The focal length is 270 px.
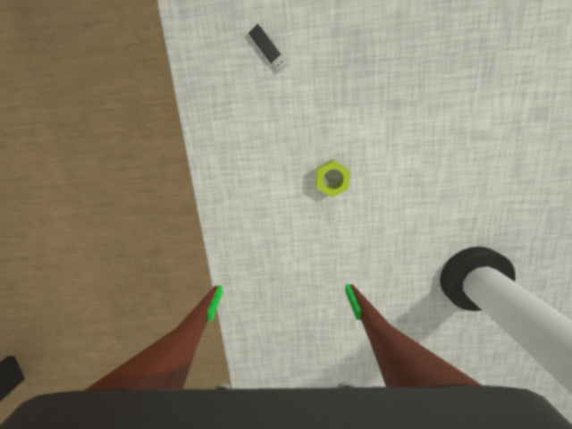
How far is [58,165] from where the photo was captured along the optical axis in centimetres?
125.3

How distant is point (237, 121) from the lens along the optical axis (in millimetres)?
328

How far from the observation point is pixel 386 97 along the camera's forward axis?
318 mm

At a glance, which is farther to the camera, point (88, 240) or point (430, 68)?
point (88, 240)

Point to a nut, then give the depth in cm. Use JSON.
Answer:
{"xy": [341, 182], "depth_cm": 33.2}

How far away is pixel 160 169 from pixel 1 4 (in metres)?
0.844

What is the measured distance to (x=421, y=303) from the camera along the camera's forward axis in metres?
0.395

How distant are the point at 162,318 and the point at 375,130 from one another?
154.0 cm

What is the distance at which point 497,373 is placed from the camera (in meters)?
0.428

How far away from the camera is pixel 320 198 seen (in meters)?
0.353

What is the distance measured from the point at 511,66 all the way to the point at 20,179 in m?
1.779

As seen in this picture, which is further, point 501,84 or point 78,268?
point 78,268

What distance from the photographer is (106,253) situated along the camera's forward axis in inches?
54.12

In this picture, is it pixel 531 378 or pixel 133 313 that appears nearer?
pixel 531 378

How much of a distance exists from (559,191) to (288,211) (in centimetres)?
34.5

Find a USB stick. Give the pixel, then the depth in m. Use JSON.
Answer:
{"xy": [267, 47], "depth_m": 0.298}

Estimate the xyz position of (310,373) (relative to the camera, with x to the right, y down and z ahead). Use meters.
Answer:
(0.039, 0.252, 0.434)

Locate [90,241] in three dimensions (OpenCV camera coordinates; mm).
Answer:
(-971, 135, 1358)

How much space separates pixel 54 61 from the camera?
1130 mm
